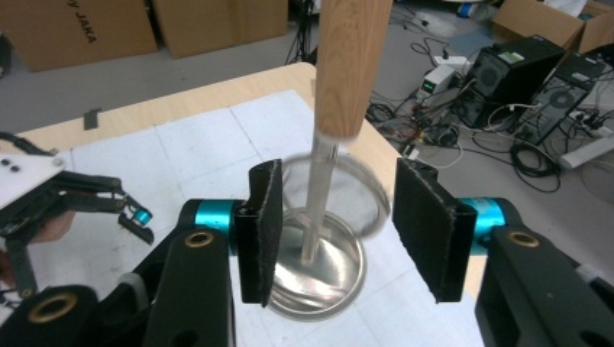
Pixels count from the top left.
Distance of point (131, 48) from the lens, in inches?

67.0 in, roughly.

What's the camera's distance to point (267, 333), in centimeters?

The camera is 33.6 cm from point (267, 333).

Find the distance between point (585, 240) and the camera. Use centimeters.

Approximately 123.3 cm.

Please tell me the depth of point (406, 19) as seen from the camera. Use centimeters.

233.0 cm or so.

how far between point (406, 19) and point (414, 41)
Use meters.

It's about 0.306 m.

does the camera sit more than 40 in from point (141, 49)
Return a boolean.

true

